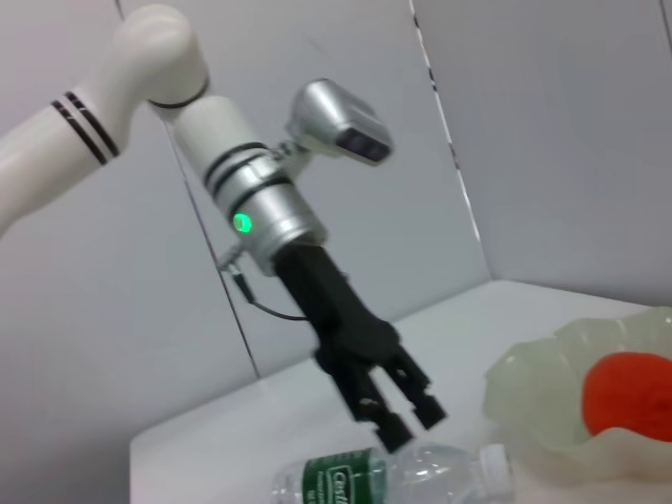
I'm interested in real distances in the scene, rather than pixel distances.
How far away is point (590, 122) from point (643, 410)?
1.350 feet

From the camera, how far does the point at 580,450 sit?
0.421 meters

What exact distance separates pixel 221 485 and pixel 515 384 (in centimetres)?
31.3

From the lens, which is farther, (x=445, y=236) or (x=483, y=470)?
(x=445, y=236)

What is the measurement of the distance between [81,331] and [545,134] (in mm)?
678

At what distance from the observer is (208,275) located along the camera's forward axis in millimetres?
927

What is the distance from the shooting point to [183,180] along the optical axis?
2.969 ft

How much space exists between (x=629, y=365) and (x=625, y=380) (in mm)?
13

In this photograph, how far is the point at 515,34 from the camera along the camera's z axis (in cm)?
80.6

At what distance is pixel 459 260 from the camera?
1.026 metres

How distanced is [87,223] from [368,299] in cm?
42.1

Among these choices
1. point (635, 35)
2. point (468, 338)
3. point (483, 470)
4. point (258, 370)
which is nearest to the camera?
point (483, 470)

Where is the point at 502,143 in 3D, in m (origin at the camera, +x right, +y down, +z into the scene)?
(0.225, -0.156, 0.902)

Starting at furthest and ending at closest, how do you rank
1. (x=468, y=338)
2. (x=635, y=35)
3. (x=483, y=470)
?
(x=468, y=338) > (x=635, y=35) > (x=483, y=470)

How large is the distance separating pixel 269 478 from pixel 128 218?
0.439m

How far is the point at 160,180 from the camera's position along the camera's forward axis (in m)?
0.895

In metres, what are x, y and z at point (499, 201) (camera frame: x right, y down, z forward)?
(0.234, -0.079, 0.954)

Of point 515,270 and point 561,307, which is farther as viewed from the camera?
point 515,270

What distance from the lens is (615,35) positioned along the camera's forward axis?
67.8 cm

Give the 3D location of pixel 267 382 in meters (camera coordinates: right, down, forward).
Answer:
(-0.109, 0.186, 0.915)

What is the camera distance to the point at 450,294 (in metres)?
1.031

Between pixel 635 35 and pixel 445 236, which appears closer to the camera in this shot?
pixel 635 35

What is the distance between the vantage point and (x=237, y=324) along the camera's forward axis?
94.6cm
